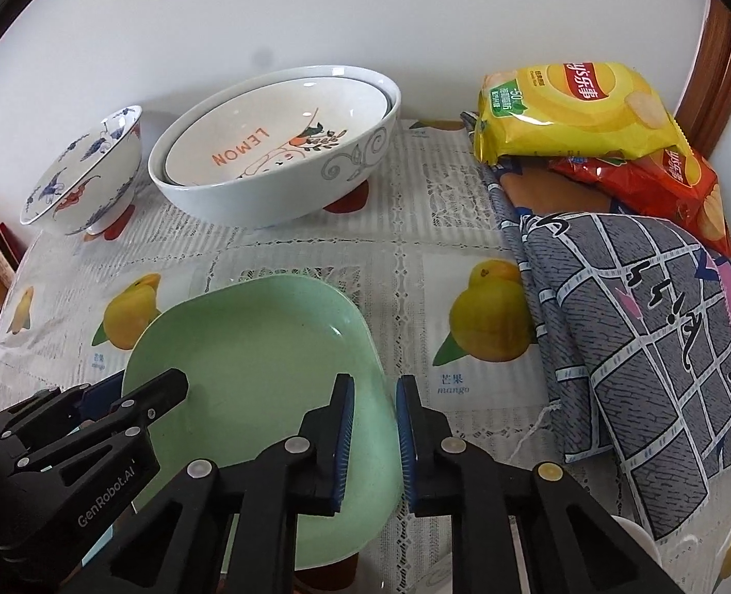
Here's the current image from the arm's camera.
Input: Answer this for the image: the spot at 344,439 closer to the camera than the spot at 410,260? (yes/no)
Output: yes
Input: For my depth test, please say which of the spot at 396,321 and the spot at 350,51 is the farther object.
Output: the spot at 350,51
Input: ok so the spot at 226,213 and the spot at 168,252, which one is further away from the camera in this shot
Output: the spot at 168,252
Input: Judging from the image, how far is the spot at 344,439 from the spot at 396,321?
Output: about 9.9cm
